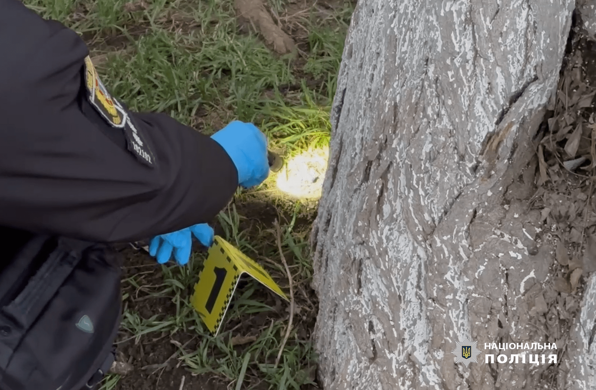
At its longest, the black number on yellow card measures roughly 0.07 m.
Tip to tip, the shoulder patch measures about 0.15 m.
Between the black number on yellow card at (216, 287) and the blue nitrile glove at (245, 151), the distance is 0.22 m.
